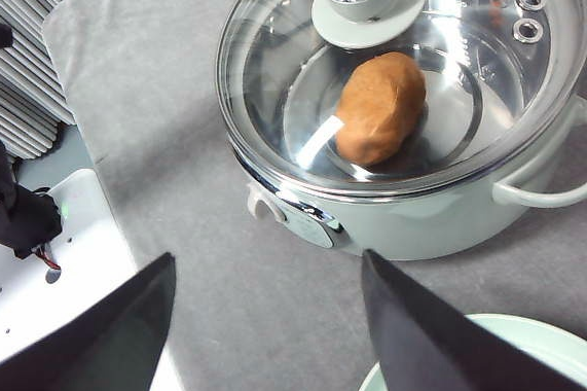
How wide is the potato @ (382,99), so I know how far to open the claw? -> About 0.062 meters.
